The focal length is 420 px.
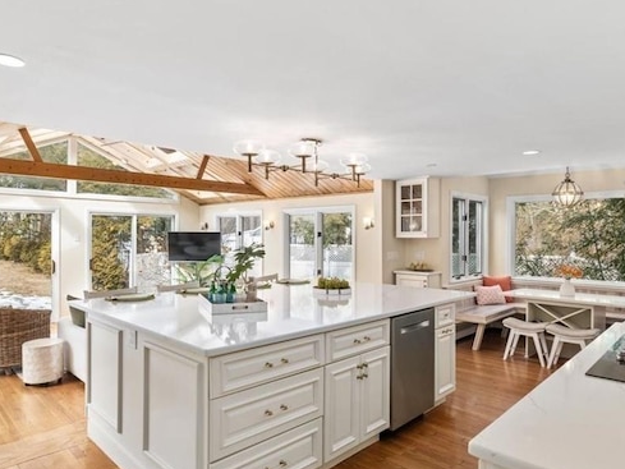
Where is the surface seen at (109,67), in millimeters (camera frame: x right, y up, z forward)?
(-1061, 871, 2109)

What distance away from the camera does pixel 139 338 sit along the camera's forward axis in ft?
7.70

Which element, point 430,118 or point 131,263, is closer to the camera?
point 430,118

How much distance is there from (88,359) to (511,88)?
3.33 m

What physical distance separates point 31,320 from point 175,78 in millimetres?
3666

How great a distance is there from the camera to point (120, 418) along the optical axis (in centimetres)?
251

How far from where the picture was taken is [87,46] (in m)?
1.87

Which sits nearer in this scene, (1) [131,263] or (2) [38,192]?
(2) [38,192]

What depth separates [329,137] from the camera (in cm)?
371

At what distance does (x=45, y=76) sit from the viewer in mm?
2192

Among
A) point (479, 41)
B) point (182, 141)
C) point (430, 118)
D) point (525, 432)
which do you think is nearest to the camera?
point (525, 432)

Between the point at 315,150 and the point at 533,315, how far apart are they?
3.80 metres

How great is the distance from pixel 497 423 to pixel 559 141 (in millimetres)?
3612

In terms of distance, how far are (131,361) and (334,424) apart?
4.28 feet

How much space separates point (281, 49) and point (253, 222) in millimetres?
7089

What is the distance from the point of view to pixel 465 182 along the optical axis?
6.75 metres

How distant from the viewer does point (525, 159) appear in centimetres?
489

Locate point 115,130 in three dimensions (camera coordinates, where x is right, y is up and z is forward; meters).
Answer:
(-1.66, 0.87, 3.39)

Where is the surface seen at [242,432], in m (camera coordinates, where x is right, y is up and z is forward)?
(-0.36, -0.99, 2.03)

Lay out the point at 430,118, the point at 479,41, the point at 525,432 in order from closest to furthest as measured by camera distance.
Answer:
the point at 525,432 < the point at 479,41 < the point at 430,118

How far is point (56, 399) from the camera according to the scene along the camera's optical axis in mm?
3603

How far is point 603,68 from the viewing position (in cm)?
231

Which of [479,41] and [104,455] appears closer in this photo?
[479,41]
